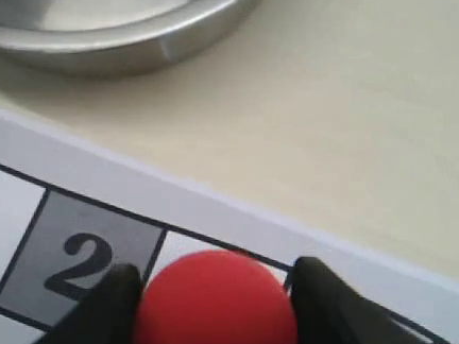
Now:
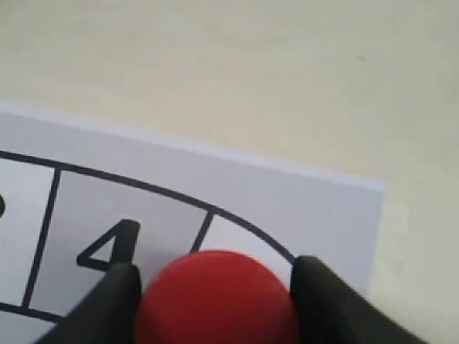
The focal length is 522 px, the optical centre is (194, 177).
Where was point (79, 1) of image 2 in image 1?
[317, 119]
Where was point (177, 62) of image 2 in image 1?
[406, 190]
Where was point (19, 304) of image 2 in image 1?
out of view
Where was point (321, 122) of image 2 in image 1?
out of view
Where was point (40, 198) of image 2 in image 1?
hidden
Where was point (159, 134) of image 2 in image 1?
[385, 256]
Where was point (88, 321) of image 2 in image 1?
on the gripper
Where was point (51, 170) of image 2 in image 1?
[280, 272]
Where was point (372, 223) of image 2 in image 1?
out of view
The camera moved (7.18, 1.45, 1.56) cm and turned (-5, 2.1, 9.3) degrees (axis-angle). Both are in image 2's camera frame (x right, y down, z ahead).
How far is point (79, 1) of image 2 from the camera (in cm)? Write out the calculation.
Same point in image 1: (317, 119)
Lens distortion: small
With the camera's turn undone = (317, 119) rotated by (5, -2.1, -9.3) degrees = (284, 55)
Parallax in x = 284 - 79 = 205 px
Pixels from centre = 284 - 194 = 90 px
Depth = (focal length * move right - pixels from centre * move ahead) / parallax = (522 * 7.18 - 90 * 1.56) / 205 = (3747.96 - 140.4) / 205 = 3607.56 / 205 = 17.6 cm
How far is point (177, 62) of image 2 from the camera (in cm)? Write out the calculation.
Same point in image 1: (406, 190)
Lens distortion: small
With the camera's turn undone = (406, 190) rotated by (5, -2.1, -9.3) degrees = (381, 112)
Parallax in x = 381 - 177 = 204 px
Pixels from centre = 381 - 194 = 187 px
Depth = (focal length * move right - pixels from centre * move ahead) / parallax = (522 * 7.18 - 187 * 1.56) / 204 = (3747.96 - 291.72) / 204 = 3456.24 / 204 = 16.9 cm
